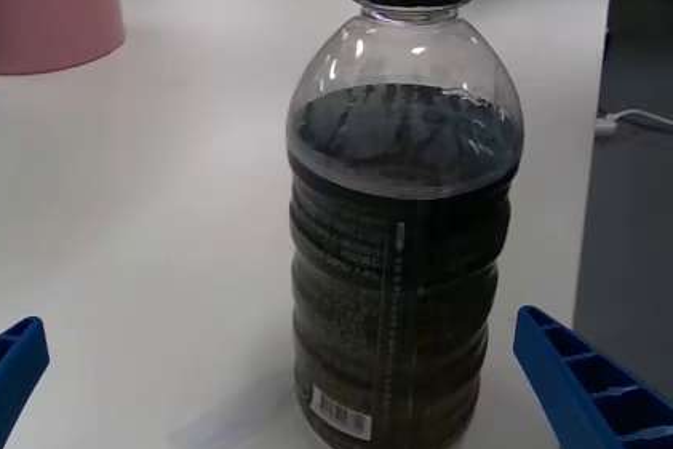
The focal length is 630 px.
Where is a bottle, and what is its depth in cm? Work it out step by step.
Position in the image: (405, 152)
Edge pixels: (293, 183), (510, 183)
Apparent span = 510 - 293 = 217 px
Actual span ≈ 6.0 cm
Depth = focal length · actual span / apparent span = 630 · 6.0 / 217 = 17.4 cm
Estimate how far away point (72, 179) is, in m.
0.398
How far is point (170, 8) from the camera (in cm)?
69.9
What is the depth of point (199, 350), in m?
0.271
